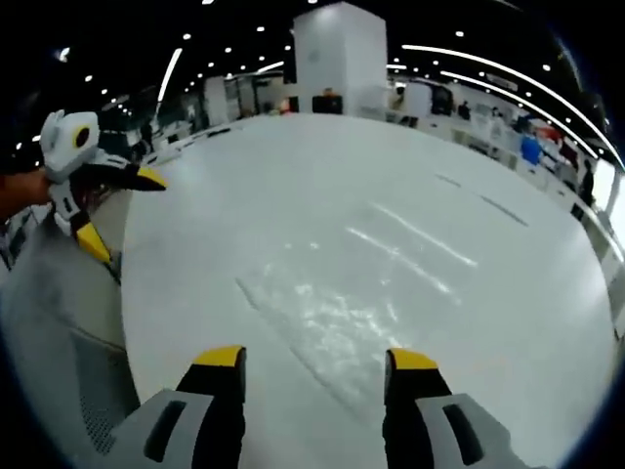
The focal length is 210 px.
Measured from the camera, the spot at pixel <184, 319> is 17.2 centimeters away.
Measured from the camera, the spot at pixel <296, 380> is 13.6 centimeters away.
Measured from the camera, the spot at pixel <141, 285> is 19.8 centimeters away.
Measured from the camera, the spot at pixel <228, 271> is 22.4 centimeters away.
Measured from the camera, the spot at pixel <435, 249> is 25.3 centimeters away.
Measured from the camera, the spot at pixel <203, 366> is 7.5 centimeters away.
